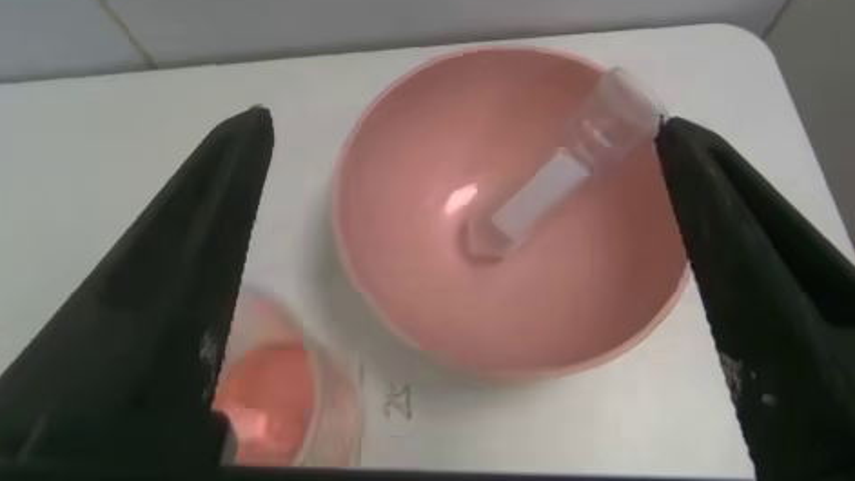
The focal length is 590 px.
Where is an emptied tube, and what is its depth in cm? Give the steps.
Pixel: (614, 124)
Opposite edges: (481, 257), (646, 88)
Span in pixels = √((646 - 481)² + (257 - 88)²) = 236 px
True span ≈ 10.9 cm
Distance = focal length × true span / span in pixels = 590 × 10.9 / 236 = 27.2 cm
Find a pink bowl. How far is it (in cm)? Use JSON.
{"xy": [534, 314], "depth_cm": 27.7}
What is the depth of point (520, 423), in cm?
26.7
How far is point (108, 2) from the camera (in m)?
0.329
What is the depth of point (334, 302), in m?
0.300
